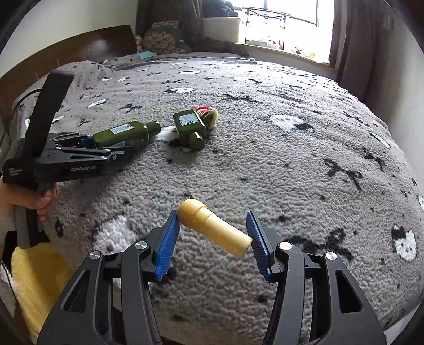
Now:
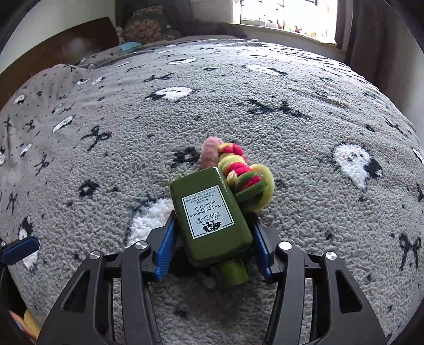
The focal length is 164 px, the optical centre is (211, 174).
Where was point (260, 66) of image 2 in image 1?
[244, 77]
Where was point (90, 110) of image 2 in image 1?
[121, 96]
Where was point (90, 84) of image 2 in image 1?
[115, 81]
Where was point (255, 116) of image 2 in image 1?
[226, 101]
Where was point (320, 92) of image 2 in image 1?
[282, 93]
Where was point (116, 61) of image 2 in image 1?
[135, 66]
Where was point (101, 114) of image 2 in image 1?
[131, 98]
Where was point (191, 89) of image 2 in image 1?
[193, 89]
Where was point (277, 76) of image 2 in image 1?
[253, 83]
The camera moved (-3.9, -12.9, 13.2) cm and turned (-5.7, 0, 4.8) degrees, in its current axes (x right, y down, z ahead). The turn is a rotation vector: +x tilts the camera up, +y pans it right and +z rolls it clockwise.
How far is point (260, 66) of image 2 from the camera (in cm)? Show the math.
Same point in image 1: (244, 77)
Lens distortion: too large to triangulate
Estimated depth ≈ 33.4 cm
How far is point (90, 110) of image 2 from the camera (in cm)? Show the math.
Same point in image 1: (121, 96)
Lens distortion: too large to triangulate
Estimated depth ≈ 28.1 cm
